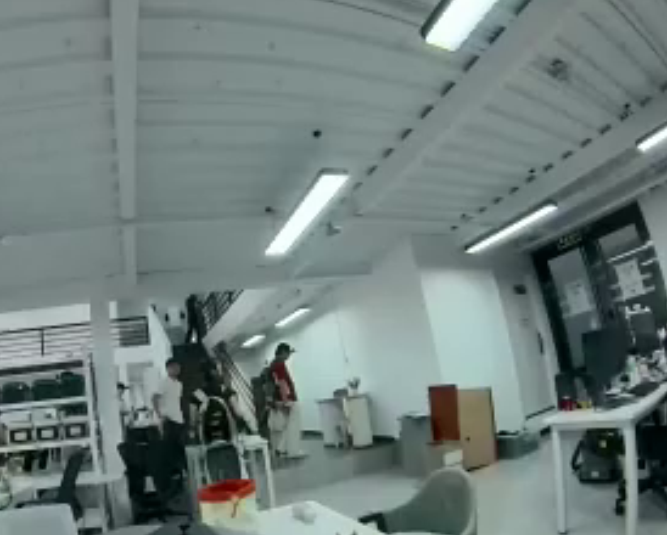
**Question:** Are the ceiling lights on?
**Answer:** Yes, the long ceiling lights are glowing.

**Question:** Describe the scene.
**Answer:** This is a tilted view of a mostly white indoor workspace with long lights on a ribbed ceiling. Several people are near a staircase at the back left, including one in a red top and a dark cap. There are desks, chairs and storage shelves around the room, with a monitor on a white table at the right.

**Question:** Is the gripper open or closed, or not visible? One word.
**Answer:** Unseen

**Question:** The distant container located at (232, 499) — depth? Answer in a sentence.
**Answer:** It's about 0.92 meters away.

